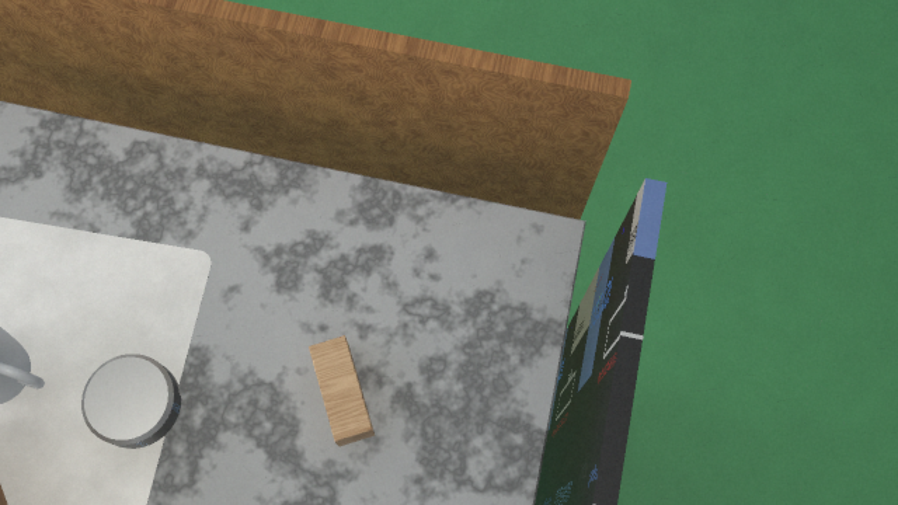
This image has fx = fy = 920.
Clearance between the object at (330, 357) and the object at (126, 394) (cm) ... 13.0 cm
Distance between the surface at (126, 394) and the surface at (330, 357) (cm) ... 19.0 cm
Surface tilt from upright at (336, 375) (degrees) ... 90 deg
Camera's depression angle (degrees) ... 71 deg
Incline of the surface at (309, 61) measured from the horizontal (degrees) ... 90 deg
